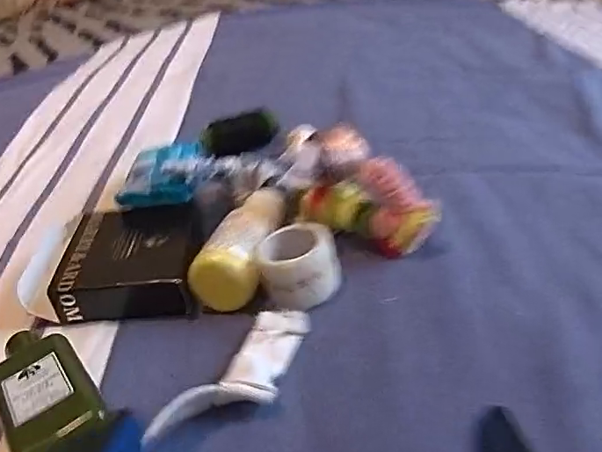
Which horizontal direction in the frame leads the yellow-capped bottle near [235, 253] to the green bottle near [48, 403]?
left
in the frame, does the squeezed white tube sit left or right of the green bottle near [48, 403]?
right
Which way must the black box near [127, 266] move to reach the squeezed white tube, left or right?
right
